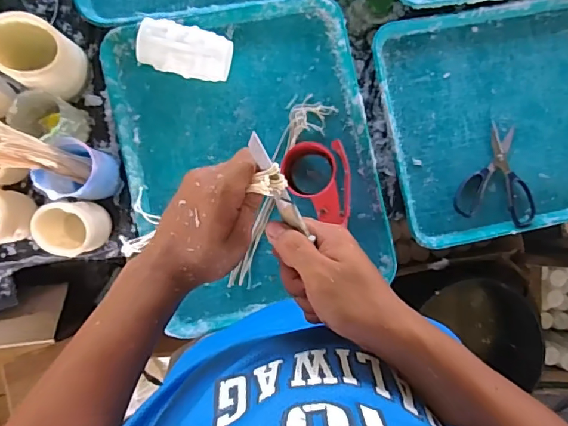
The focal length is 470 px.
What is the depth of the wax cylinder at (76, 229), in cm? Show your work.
Edge pixels: (30, 229), (111, 229)
Physical size ≈ 10.8 cm
Size in the image = 111 − 30 = 81 px
Depth = focal length × physical size ÷ size in the image = 470 × 10.8 ÷ 81 = 62.7 cm
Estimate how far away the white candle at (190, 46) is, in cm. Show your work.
Edge pixels: (135, 39), (231, 62)
Physical size ≈ 13.8 cm
Size in the image = √((231 − 135)² + (62 − 39)²) = 99 px
Depth = focal length × physical size ÷ size in the image = 470 × 13.8 ÷ 99 = 65.5 cm
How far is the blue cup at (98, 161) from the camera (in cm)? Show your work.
Edge pixels: (30, 172), (120, 172)
Physical size ≈ 11.9 cm
Size in the image = 120 − 30 = 90 px
Depth = focal length × physical size ÷ size in the image = 470 × 11.9 ÷ 90 = 62.1 cm
